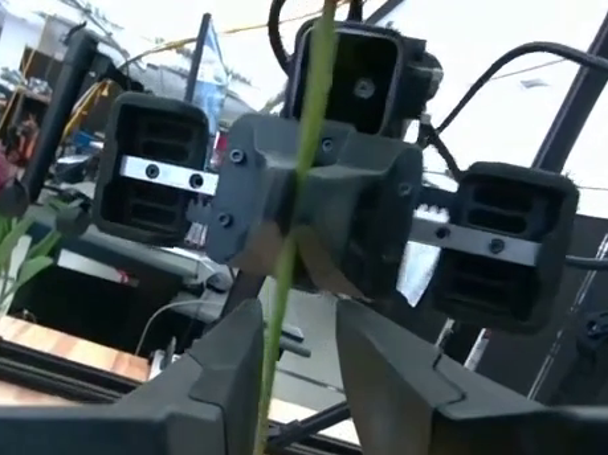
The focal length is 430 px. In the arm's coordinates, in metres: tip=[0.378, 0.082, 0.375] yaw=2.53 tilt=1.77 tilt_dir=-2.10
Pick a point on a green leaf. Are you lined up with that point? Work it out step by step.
Green leaf: at (15, 233)
Where the gripper would land if lowered vertically: (301, 316)
Gap right in the picture ≈ -0.255 m
Gap up in the picture ≈ 0.348 m
Picture right, in the arm's axes = (cos(yaw), sin(yaw)) = (cos(2.53), sin(2.53)) = (-0.819, 0.574)
Picture up, in the arm's axes = (-sin(yaw), cos(yaw)) = (-0.574, -0.819)
Move = gap right × picture right + gap up × picture up = -0.255 × (-0.819, 0.574) + 0.348 × (-0.574, -0.819) = (0.009, -0.431) m
New position = tip + move = (0.378, 0.082) + (0.009, -0.431) = (0.387, -0.349) m
Length of the move = √(0.009² + (-0.431)²) = 0.431 m
Lined up (within 0.02 m)? 0.431 ≥ 0.02, so no
